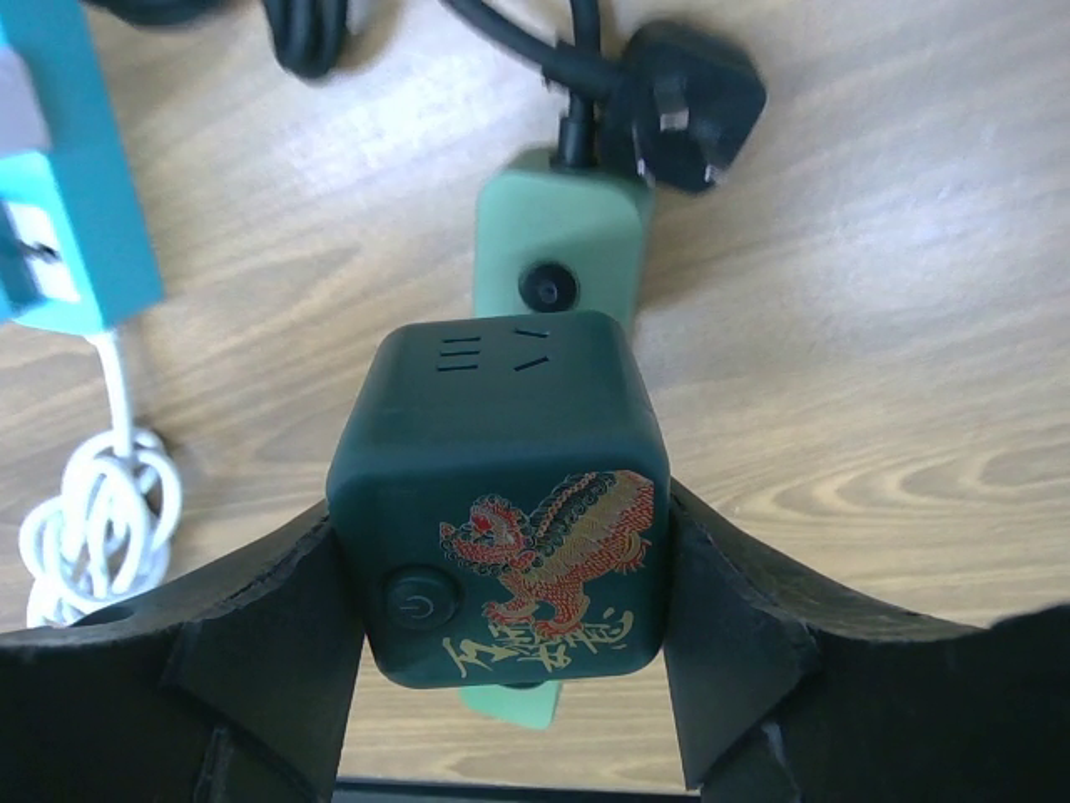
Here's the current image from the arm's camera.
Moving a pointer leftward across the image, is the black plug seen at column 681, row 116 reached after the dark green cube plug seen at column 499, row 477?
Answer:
no
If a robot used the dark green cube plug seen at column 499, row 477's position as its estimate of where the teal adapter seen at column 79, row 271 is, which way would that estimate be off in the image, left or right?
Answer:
right
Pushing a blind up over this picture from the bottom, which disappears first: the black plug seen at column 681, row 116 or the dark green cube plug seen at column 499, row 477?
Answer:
the dark green cube plug
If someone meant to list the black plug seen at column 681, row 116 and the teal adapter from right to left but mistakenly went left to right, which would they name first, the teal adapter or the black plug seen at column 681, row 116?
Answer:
the teal adapter
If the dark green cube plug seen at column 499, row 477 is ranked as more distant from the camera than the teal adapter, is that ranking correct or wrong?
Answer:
wrong
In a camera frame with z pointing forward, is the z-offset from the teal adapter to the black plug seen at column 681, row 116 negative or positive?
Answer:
negative
